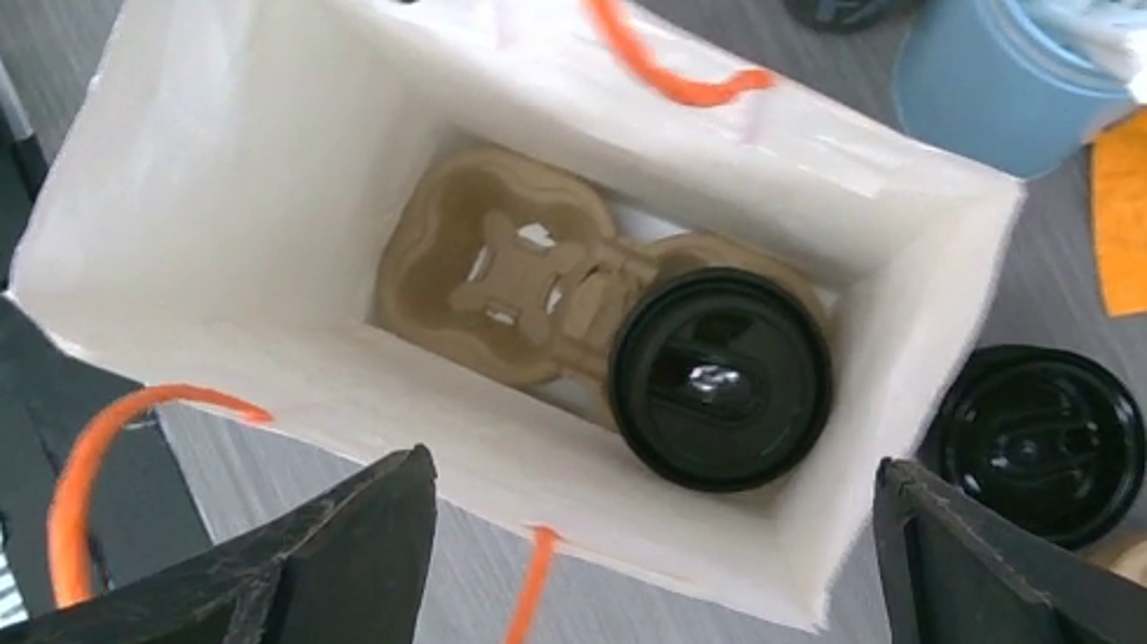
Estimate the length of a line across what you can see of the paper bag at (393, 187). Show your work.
Real size ≈ 21.9 cm
Edges: (101, 69), (932, 405)
Size in pixels = √((932 − 101)² + (405 − 69)²) = 896 px
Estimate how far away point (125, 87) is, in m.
0.227
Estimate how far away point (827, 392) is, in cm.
35.5
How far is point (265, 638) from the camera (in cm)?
8.7
